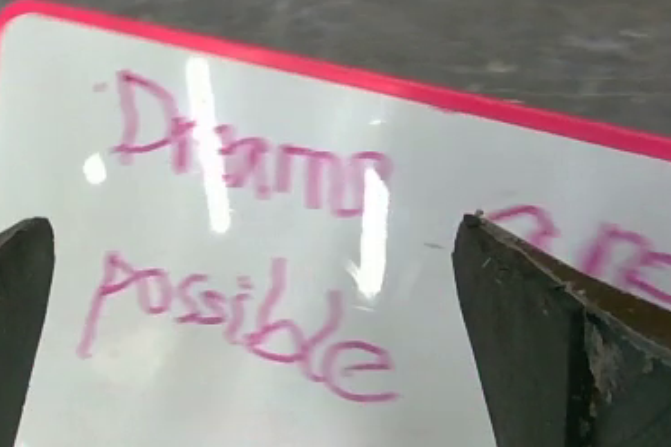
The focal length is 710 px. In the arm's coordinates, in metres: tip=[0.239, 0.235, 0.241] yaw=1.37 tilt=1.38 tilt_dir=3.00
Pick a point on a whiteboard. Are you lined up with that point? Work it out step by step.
Whiteboard: at (255, 411)
Where the gripper would land if lowered straight down: (338, 338)
Offset right in the picture ≈ -0.036 m
Offset up in the picture ≈ -0.018 m
Picture right, in the arm's axes = (cos(yaw), sin(yaw)) = (cos(1.37), sin(1.37)) = (0.199, 0.980)
Picture up, in the arm's axes = (-sin(yaw), cos(yaw)) = (-0.980, 0.199)
Move = offset right × picture right + offset up × picture up = -0.036 × (0.199, 0.980) + (-0.018) × (-0.980, 0.199) = (0.010, -0.039) m
Goal = tip + move = (0.239, 0.235) + (0.010, -0.039) = (0.249, 0.196) m
Distance to move = √(0.010² + (-0.039)²) = 0.040 m
Lined up (within 0.02 m)? 0.040 ≥ 0.02, so no
